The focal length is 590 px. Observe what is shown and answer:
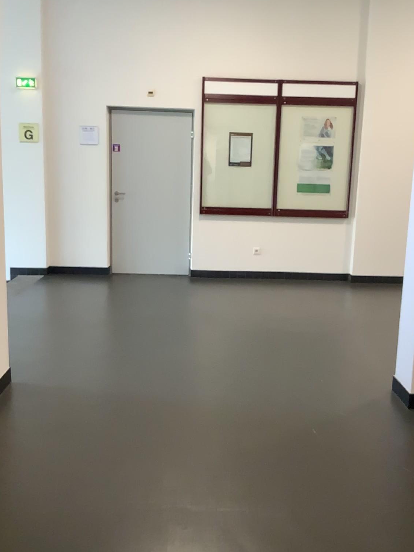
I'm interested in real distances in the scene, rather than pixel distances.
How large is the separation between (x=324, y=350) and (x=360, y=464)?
1699 millimetres

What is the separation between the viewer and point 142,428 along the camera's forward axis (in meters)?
3.22

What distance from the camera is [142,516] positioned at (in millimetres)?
2439

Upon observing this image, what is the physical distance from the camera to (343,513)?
2.50 meters

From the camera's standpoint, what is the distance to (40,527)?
236cm

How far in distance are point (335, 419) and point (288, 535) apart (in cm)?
115

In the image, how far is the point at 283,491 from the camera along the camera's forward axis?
2650mm

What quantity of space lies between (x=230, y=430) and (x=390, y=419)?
95cm

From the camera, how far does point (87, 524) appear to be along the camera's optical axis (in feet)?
7.81

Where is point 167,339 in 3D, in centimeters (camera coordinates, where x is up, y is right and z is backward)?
(-51, -31, -470)

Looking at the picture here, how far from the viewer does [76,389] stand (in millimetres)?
3714

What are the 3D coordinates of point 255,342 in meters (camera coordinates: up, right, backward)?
(-0.53, 0.39, -4.70)

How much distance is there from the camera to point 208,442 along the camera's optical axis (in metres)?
3.09

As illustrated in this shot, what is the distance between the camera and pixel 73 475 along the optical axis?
274 centimetres

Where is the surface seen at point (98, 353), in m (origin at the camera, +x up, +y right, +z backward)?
(-0.57, -0.79, -4.35)
